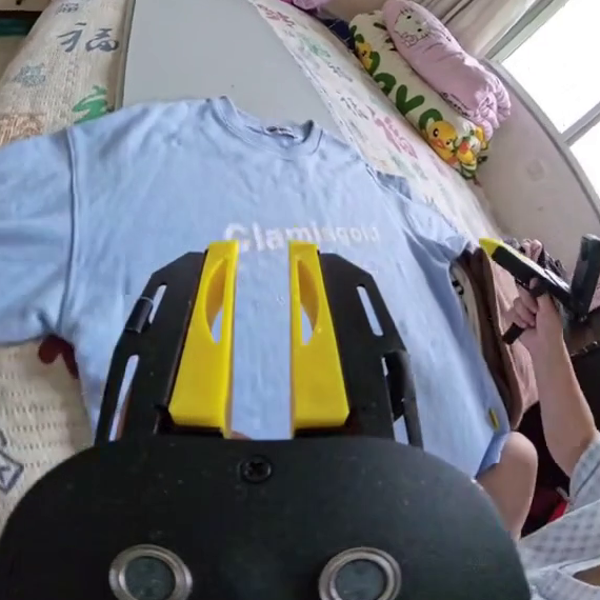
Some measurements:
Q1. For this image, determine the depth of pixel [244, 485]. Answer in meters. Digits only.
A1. 0.051

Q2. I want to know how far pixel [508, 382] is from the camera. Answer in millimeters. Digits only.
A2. 522

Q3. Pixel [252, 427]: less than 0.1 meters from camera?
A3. no

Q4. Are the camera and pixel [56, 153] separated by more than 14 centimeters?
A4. yes

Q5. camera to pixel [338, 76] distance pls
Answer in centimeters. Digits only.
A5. 81.7

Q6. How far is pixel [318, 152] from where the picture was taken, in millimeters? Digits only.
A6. 457

